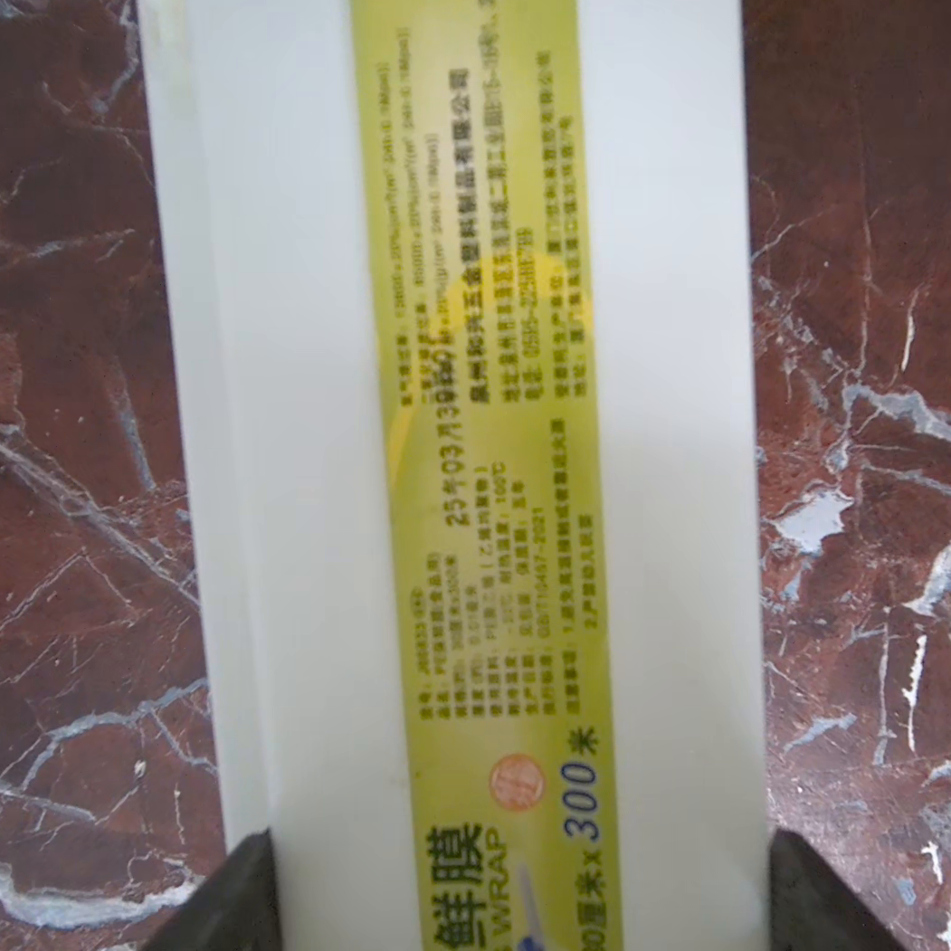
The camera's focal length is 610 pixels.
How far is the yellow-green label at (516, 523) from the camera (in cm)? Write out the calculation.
Physical span ≈ 2.9 cm
Edges: (392, 531), (600, 519)
Span in the image = √((600 − 392)² + (531 − 519)²) = 208 px
Distance = focal length × physical span / span in the image = 610 × 2.9 / 208 = 8.5 cm
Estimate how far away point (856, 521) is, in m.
0.173
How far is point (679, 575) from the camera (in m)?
0.083
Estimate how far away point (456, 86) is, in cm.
8.0
